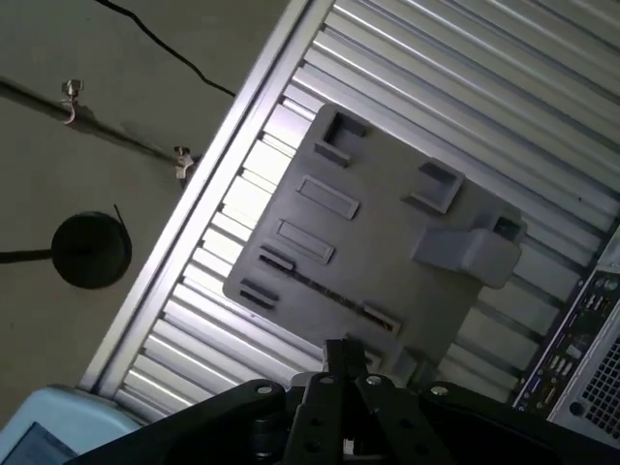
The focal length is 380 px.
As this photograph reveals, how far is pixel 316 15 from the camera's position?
0.36m

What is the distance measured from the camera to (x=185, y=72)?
3.810 feet

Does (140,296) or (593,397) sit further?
(140,296)

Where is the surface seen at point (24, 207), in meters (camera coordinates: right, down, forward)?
(-0.887, -0.089, 1.174)

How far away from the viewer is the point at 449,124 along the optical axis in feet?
1.20

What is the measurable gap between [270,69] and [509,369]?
0.37 meters

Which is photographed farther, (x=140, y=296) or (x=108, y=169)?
(x=108, y=169)

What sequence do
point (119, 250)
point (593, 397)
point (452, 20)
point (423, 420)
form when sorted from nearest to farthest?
1. point (423, 420)
2. point (593, 397)
3. point (452, 20)
4. point (119, 250)

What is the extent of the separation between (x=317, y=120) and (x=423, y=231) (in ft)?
0.47

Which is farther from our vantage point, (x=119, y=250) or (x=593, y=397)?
(x=119, y=250)

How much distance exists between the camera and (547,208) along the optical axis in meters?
0.37

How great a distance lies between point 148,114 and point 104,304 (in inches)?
23.79

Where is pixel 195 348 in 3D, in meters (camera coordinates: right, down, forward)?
(-0.112, 0.108, 0.370)

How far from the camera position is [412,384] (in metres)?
0.35

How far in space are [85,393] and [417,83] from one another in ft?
1.40

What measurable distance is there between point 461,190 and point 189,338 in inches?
11.69

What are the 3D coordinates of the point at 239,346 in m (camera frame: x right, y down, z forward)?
(-0.068, 0.106, 0.370)

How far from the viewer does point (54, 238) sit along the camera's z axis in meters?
1.14

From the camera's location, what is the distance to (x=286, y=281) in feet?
1.18

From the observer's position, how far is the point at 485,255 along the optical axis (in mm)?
223

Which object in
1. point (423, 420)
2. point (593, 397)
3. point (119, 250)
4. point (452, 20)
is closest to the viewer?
point (423, 420)

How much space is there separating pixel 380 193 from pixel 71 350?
1.24 meters

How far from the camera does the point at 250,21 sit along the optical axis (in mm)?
1154
